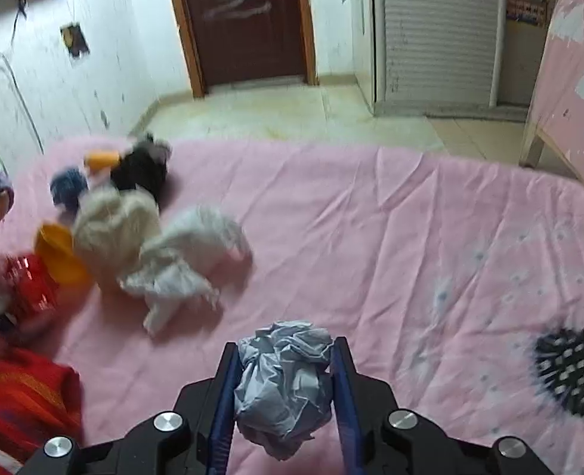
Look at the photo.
Prompt: closer one? the surface at column 12, row 389 / the surface at column 93, row 279
Response: the surface at column 12, row 389

Prompt: closer one? the surface at column 571, row 410 / the surface at column 96, row 356
Response: the surface at column 571, row 410

Prompt: closer one? the surface at column 550, row 126 / the surface at column 90, row 345
Response: the surface at column 90, row 345

Prompt: How far off is the surface at column 99, row 249 from whoever took this picture?
Response: 6.7 inches

